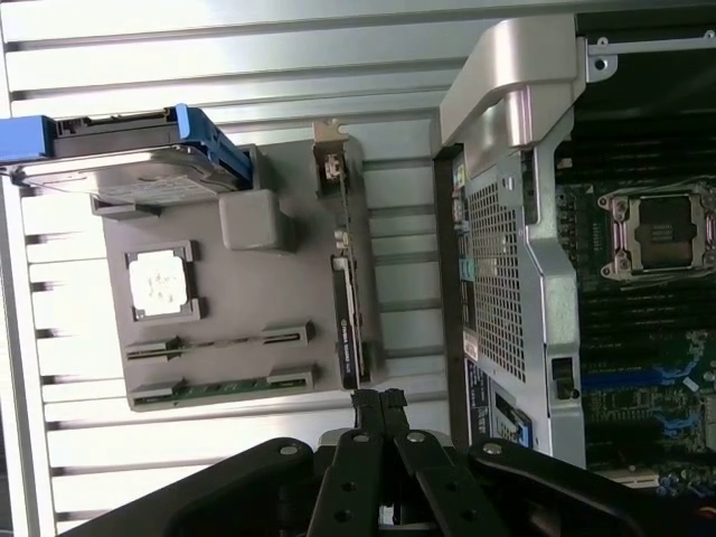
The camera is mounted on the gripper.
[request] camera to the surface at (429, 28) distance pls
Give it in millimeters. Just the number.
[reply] 366
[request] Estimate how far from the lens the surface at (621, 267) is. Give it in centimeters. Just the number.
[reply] 35.1
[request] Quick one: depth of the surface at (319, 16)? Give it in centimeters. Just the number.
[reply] 36.5
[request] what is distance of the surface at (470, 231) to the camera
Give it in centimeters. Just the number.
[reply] 31.6
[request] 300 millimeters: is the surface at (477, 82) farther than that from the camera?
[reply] no
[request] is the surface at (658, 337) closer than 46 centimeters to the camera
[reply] yes
